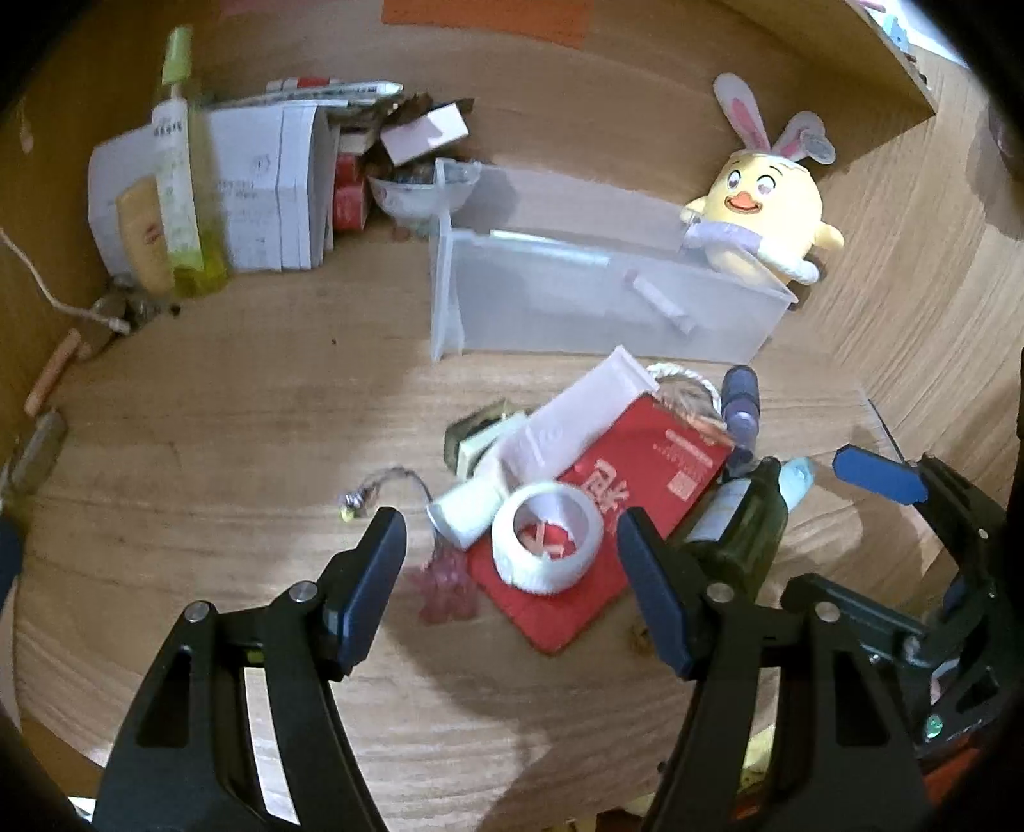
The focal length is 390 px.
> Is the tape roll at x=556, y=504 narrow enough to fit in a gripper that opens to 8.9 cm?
yes
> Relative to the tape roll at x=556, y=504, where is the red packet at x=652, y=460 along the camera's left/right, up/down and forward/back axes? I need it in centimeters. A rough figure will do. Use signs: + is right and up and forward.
5, 1, 2
